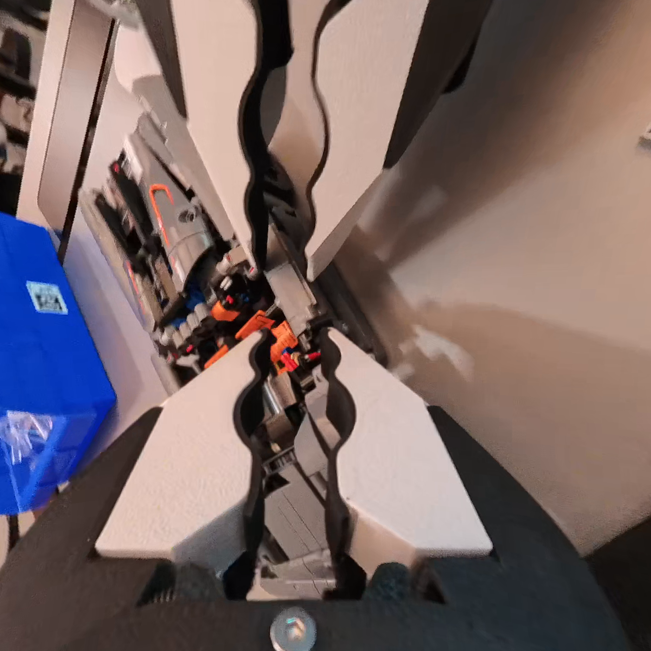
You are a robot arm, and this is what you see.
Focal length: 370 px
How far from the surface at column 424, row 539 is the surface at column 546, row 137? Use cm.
16.5 cm
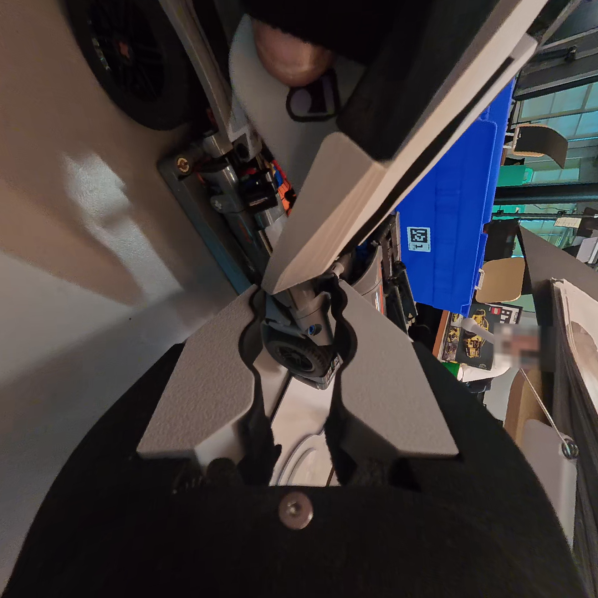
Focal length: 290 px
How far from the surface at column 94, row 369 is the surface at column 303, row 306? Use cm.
9.2 cm
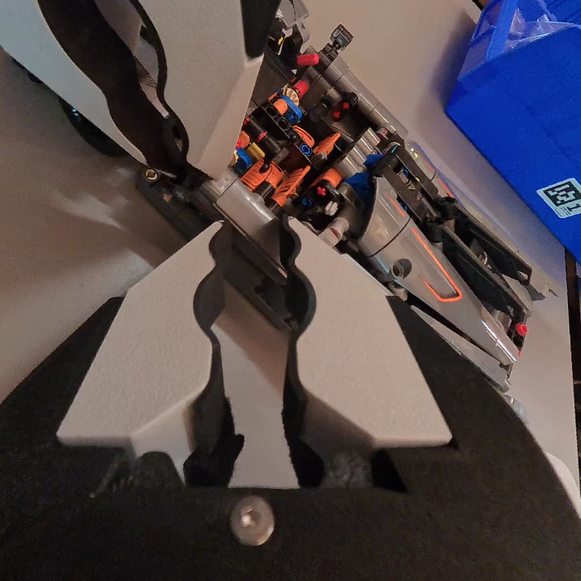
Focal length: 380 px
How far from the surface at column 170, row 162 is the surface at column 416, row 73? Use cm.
29.8 cm
